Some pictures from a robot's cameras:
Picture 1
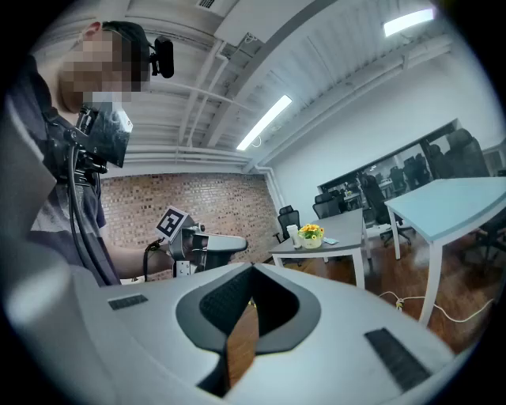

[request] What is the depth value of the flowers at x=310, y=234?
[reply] Around 0.77 m.
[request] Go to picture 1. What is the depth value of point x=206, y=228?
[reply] Around 2.01 m.
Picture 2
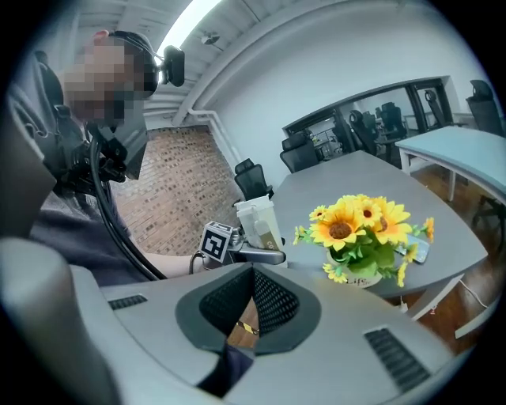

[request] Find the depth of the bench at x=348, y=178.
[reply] Around 0.51 m.
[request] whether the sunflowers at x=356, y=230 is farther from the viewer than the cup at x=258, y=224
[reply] Nope.
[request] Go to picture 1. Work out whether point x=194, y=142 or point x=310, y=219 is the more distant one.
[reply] Point x=310, y=219.
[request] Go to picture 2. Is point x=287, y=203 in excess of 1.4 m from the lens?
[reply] Nope.
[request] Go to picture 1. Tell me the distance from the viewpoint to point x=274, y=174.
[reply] Around 3.20 m.
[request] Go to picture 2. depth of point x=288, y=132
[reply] Around 1.82 m.
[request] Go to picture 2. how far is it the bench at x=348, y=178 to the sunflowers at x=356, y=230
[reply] Around 0.55 m.
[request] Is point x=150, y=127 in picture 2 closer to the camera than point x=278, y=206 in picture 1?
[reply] Yep.
